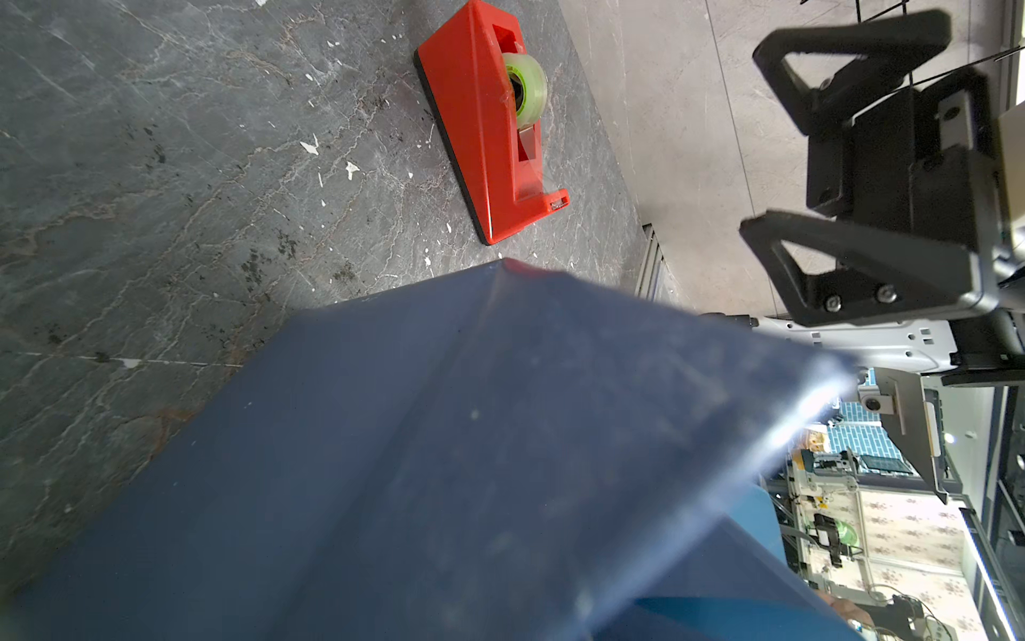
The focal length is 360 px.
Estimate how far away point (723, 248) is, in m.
0.731
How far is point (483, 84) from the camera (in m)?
0.259
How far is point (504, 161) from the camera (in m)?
0.274
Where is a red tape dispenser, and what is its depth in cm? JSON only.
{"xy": [488, 127], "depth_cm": 26.9}
